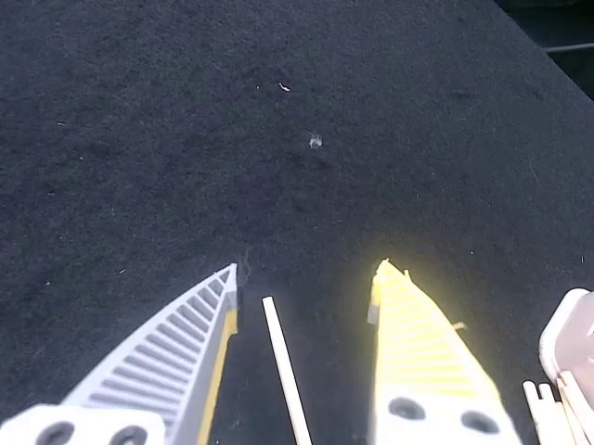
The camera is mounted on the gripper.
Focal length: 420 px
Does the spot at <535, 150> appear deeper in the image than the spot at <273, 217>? yep
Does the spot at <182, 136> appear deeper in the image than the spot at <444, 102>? nope
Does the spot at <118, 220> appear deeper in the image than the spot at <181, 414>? yep
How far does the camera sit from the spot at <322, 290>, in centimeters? 20.3
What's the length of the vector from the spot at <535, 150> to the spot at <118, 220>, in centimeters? 27.8
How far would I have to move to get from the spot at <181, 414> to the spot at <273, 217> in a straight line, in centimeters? 13.7
